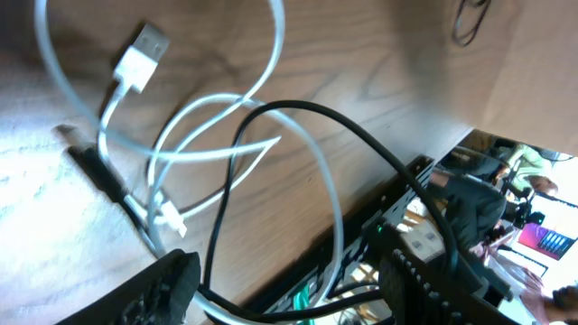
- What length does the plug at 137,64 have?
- The maximum extent of the plug at 137,64 is roughly 3.0 centimeters.
